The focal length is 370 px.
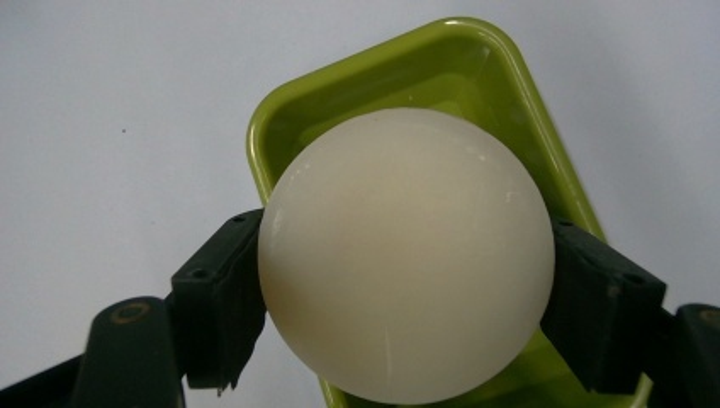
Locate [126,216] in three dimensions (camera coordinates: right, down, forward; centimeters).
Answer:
(-10.5, 0.6, 16.5)

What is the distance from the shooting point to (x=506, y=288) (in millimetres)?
67

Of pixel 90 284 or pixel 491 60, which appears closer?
pixel 491 60

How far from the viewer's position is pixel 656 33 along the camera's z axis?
0.139 meters

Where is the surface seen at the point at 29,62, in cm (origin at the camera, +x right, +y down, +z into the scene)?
(-16.4, -7.0, 18.2)

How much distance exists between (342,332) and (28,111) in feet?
0.676

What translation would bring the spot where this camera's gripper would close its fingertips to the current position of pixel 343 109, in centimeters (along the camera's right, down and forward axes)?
(-1.4, -4.0, 2.1)

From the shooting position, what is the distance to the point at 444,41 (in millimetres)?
116

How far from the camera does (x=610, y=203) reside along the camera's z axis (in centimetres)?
13.6

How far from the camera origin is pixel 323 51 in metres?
0.159

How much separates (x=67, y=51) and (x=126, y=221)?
9.2 centimetres

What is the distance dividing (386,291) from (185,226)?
4.86 inches

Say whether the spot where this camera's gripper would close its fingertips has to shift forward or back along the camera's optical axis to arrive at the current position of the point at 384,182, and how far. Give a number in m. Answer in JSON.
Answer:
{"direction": "back", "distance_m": 0.041}

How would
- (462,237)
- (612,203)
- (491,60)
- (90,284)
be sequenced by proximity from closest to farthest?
(462,237) → (491,60) → (612,203) → (90,284)

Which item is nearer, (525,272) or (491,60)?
(525,272)

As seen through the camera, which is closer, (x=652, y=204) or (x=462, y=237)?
(x=462, y=237)

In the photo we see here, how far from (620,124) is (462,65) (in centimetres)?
6.7

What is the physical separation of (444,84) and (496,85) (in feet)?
0.070

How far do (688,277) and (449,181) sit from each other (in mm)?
120

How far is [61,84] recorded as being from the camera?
7.02 inches

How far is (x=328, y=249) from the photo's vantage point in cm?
7.0

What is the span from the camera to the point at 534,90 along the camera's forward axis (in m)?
0.109

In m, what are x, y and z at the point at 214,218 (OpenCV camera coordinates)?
(-0.062, 0.006, 0.159)

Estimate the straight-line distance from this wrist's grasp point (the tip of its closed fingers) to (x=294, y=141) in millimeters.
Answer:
50

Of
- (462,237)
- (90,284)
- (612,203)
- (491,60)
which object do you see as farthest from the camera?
(90,284)

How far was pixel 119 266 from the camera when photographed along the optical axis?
16.3 cm

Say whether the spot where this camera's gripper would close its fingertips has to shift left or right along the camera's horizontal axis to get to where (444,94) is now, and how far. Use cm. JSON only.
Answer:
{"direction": "right", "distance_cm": 2.2}
